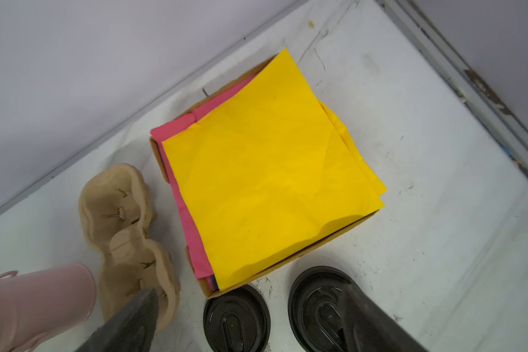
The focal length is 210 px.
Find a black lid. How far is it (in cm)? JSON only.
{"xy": [236, 313], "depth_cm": 26.2}
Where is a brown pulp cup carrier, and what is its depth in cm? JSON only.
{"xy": [117, 213], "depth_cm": 32.9}
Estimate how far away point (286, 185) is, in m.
0.249
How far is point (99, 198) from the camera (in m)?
0.312
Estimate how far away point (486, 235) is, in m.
0.231
